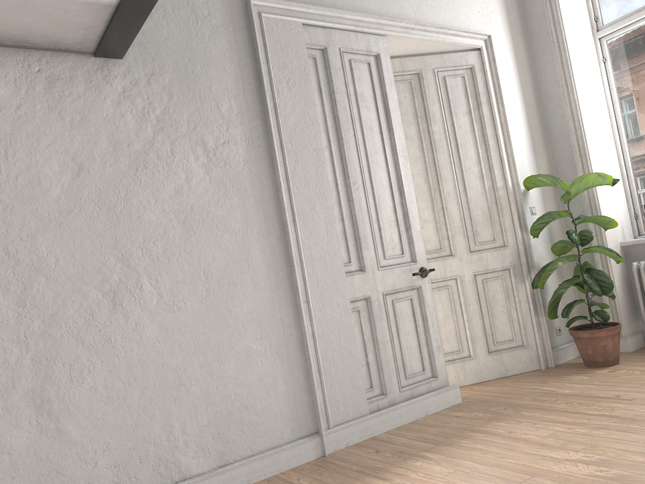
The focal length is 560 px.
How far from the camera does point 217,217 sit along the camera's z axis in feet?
10.8

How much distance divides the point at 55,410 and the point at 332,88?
2.64 meters

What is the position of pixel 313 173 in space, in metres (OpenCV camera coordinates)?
(-0.06, -0.48, 3.70)

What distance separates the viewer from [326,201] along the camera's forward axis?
3728 millimetres

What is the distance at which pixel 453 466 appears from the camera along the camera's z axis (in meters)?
2.88

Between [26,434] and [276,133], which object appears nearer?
[26,434]

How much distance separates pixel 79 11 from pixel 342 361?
2.45 meters

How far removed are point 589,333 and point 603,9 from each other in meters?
3.03

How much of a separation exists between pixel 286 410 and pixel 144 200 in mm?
1475

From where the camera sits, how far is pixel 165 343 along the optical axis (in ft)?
9.86

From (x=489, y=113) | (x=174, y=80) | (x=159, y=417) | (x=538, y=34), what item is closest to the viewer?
(x=159, y=417)

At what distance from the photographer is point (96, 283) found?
2857 mm

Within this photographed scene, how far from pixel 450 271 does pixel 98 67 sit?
3.04m

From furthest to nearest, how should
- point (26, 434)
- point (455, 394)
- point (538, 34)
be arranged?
point (538, 34) > point (455, 394) > point (26, 434)

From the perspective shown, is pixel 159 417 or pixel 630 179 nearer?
pixel 159 417

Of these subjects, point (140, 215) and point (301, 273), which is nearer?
point (140, 215)

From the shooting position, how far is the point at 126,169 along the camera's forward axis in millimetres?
3022

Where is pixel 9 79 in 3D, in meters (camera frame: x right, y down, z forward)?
(-1.55, -0.83, 2.77)

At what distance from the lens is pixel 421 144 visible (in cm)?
473

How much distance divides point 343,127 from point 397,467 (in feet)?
7.34

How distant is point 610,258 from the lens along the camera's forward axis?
16.0ft

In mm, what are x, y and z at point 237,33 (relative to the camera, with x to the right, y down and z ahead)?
(-536, -1347, 3532)

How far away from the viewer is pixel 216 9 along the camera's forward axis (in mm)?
3471
